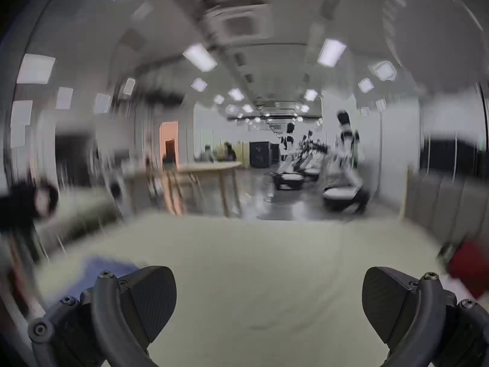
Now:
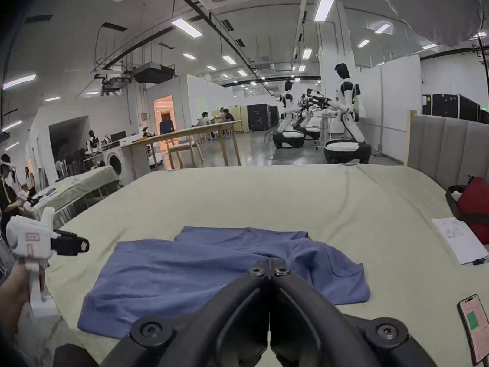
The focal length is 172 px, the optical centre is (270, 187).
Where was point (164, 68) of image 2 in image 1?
[174, 96]
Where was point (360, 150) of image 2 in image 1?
[357, 196]
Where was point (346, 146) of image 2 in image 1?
[344, 193]
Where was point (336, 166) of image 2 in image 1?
[331, 224]
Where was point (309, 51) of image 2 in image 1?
[312, 92]
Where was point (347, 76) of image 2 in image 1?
[347, 121]
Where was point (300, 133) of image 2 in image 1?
[300, 175]
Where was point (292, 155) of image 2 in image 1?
[291, 197]
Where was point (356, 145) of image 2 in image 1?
[353, 192]
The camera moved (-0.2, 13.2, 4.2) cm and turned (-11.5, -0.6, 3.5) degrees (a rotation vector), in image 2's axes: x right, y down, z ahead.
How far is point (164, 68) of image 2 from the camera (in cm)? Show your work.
Same point in image 1: (174, 96)
Lens distortion: too large to triangulate
Depth ≈ 489.9 cm
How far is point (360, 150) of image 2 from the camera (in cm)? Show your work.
Same point in image 1: (357, 196)
Lens distortion: too large to triangulate
Depth ≈ 222.9 cm
